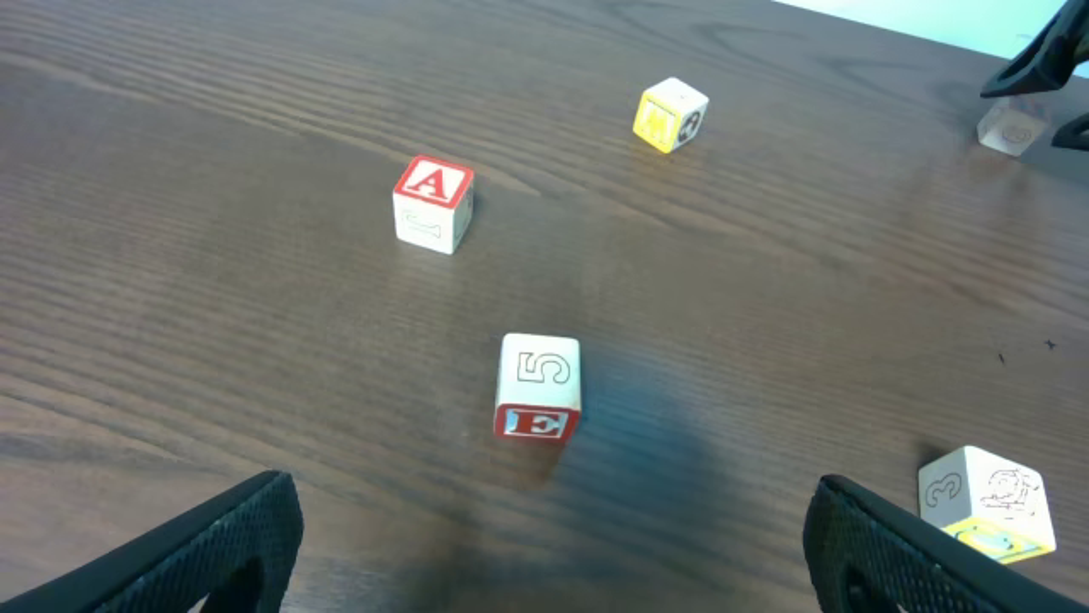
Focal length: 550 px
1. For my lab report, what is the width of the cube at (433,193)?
roughly 3.9 cm
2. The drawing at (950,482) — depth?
The depth is 21.6 cm.
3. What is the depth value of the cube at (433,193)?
That's 25.1 cm.
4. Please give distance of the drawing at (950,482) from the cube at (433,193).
Looks like 24.6 cm.
